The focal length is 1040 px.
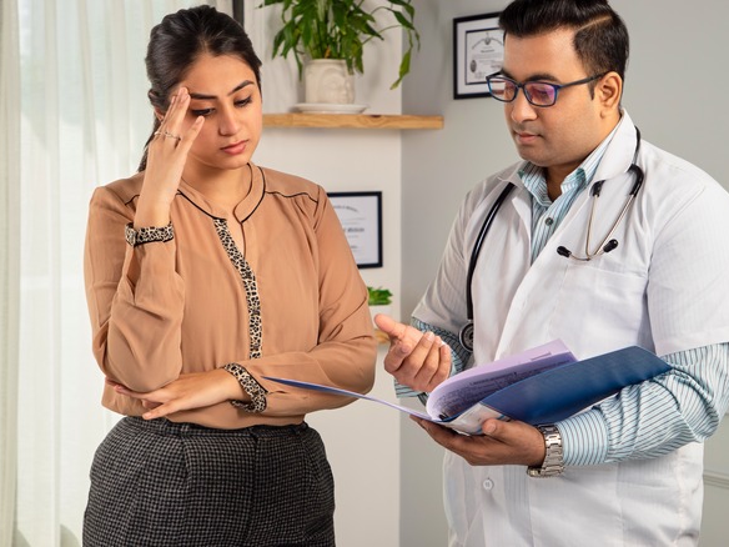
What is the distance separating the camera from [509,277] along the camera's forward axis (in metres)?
1.79

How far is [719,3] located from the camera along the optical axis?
284 centimetres

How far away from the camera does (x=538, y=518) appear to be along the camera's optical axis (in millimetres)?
1718

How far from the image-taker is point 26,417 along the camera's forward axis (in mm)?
3072

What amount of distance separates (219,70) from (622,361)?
0.91 m

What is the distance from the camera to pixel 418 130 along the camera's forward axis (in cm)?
377

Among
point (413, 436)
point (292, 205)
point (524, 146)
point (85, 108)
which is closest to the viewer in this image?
point (524, 146)

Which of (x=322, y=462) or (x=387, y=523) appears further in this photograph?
(x=387, y=523)

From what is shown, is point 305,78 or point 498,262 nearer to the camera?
point 498,262

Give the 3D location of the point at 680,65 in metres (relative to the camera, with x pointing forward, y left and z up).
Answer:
(2.94, -0.90, 0.59)

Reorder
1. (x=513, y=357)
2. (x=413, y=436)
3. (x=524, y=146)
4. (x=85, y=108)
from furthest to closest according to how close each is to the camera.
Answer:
(x=413, y=436)
(x=85, y=108)
(x=524, y=146)
(x=513, y=357)

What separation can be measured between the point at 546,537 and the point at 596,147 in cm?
65

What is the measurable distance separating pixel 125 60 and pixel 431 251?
125cm

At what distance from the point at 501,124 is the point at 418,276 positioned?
25.8 inches

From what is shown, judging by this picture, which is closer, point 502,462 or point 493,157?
point 502,462

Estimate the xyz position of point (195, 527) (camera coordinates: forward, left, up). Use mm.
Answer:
(1862, 301, -453)

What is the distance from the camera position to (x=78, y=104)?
10.2ft

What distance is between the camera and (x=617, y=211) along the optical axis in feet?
5.50

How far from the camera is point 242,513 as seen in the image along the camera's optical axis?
74.4 inches

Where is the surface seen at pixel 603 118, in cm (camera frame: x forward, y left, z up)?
(173, -40, 26)

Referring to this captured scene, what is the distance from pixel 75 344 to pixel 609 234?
197cm

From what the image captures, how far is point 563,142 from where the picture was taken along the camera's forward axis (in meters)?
1.72

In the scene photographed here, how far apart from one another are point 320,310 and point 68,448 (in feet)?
4.83
